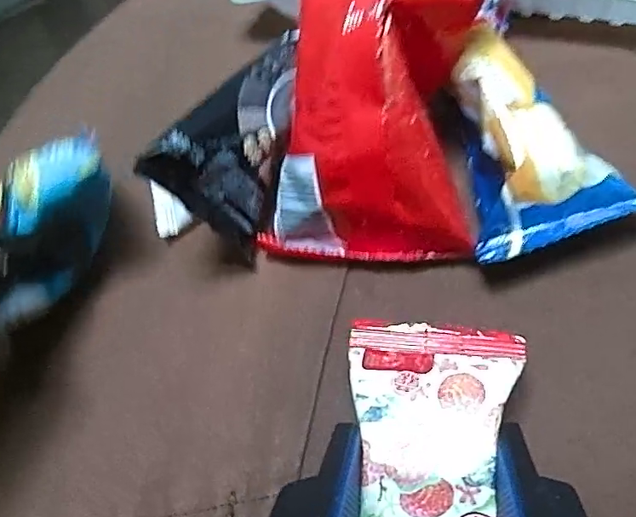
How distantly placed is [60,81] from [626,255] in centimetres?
44.7

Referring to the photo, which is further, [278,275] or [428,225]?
[278,275]

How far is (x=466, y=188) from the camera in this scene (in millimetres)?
179

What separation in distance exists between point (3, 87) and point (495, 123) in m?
2.550

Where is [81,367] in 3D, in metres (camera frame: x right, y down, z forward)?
(-0.103, 0.043, 0.203)

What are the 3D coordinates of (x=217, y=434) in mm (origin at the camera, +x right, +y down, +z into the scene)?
(-35, 56, 163)

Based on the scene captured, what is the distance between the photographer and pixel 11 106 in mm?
1826

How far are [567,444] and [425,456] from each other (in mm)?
47

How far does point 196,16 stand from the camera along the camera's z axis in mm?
366

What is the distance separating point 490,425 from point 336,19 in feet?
0.417

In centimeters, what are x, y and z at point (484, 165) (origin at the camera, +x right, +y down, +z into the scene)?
(5.5, -3.2, 16.7)

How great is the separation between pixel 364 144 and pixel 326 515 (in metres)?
0.106

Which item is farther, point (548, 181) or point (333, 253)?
point (333, 253)

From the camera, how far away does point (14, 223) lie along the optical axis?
0.480 feet

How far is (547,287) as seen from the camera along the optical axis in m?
0.151

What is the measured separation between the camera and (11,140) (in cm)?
38.0

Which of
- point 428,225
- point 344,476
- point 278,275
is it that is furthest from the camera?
point 278,275

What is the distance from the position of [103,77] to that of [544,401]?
0.375 m

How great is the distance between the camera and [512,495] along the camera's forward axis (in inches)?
3.18

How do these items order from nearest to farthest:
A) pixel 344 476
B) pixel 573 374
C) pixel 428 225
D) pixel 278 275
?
pixel 344 476
pixel 573 374
pixel 428 225
pixel 278 275

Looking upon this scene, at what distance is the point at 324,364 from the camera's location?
0.536 feet

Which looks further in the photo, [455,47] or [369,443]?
[455,47]

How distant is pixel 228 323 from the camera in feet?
0.611
